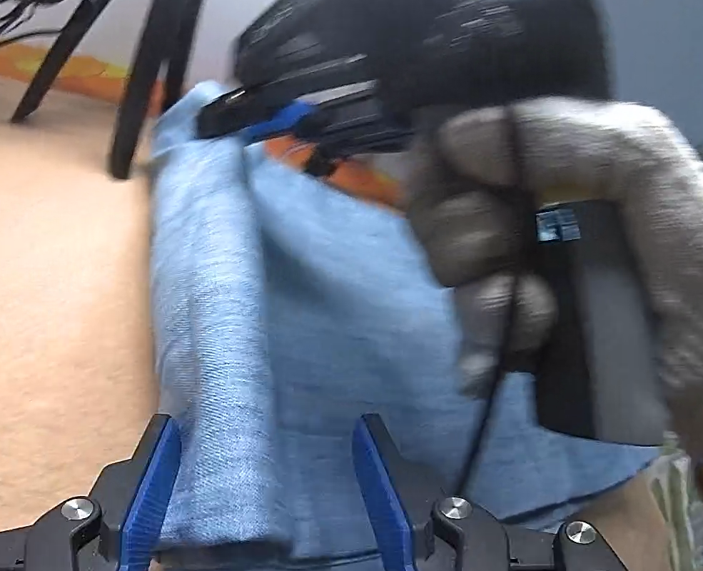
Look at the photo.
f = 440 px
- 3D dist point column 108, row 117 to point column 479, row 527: 30.4 cm
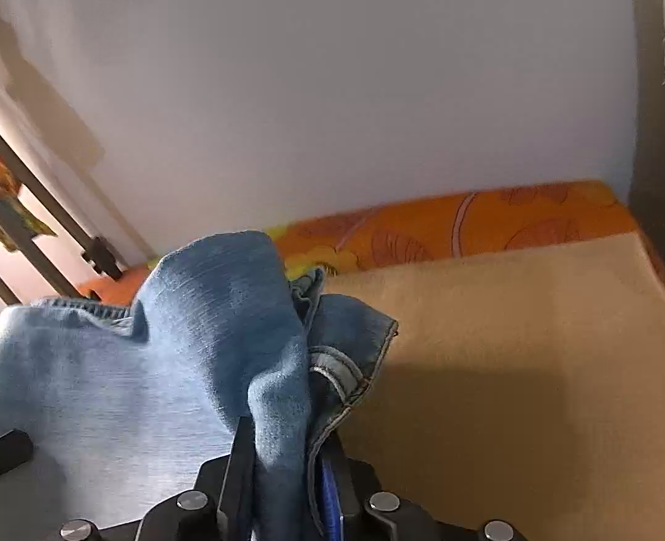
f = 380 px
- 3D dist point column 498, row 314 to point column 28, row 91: 41.1 cm
